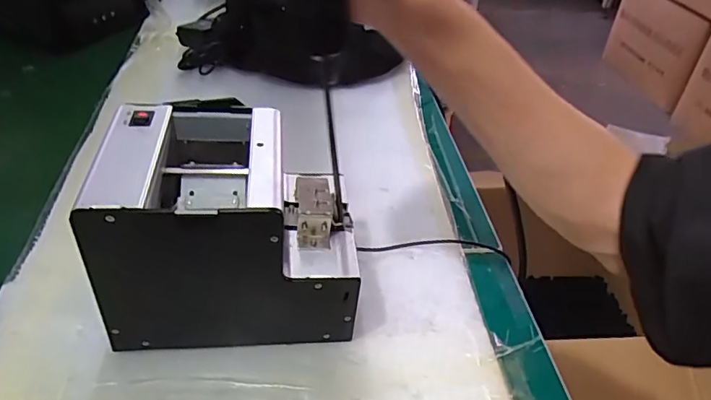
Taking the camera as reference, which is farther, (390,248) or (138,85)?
(138,85)

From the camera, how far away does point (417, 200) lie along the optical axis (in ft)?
1.821

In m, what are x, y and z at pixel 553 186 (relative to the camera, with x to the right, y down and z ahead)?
(0.124, -0.008, 0.325)

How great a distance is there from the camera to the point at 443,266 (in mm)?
483

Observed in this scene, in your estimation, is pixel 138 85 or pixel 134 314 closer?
pixel 134 314

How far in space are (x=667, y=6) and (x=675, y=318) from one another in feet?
7.339

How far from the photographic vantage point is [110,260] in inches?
13.04

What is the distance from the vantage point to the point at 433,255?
0.492m

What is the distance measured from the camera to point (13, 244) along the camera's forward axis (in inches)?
27.55

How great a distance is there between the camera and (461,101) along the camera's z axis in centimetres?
31.0

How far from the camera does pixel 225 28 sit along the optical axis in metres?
0.763

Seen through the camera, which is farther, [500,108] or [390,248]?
[390,248]

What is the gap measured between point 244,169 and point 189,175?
1.52 inches

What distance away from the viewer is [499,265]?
0.502m

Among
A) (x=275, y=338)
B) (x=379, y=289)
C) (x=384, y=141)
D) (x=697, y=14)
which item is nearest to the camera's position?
(x=275, y=338)

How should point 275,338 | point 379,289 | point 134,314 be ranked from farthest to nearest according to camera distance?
point 379,289
point 275,338
point 134,314

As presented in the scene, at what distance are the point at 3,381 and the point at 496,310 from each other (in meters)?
0.385

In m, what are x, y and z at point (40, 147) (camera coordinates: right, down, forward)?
(-0.434, -0.072, 0.714)

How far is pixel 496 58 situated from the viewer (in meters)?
0.306

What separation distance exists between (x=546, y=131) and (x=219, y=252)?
22.2 cm

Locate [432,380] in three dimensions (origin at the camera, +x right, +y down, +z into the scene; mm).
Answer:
(58, 136, 391)

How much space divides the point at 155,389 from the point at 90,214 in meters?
0.143

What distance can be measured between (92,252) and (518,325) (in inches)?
13.30
